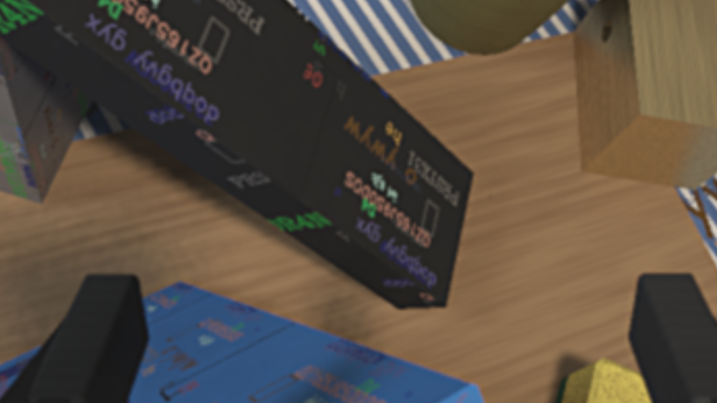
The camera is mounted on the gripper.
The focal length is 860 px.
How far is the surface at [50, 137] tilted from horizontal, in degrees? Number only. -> 90
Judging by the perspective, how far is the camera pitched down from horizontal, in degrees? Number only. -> 64
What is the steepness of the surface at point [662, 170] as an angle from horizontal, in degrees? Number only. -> 90
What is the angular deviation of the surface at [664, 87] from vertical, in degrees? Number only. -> 90
